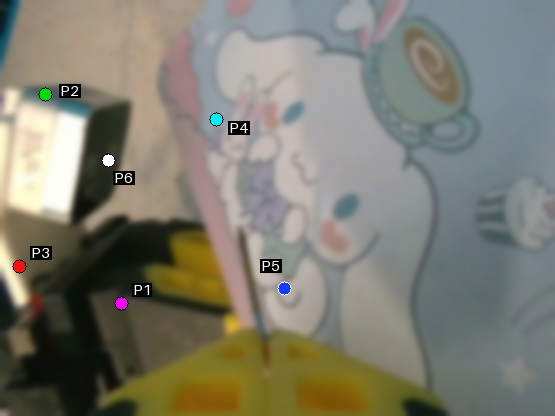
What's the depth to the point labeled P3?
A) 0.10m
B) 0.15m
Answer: B
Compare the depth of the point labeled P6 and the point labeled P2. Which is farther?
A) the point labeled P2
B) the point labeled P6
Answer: B
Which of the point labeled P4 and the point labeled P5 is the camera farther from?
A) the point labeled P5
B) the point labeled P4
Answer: B
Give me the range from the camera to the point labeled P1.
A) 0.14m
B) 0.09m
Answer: A
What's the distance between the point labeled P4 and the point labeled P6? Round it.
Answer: 0.04m
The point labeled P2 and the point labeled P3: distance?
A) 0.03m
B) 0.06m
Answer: B
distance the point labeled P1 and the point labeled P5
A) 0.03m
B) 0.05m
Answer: B
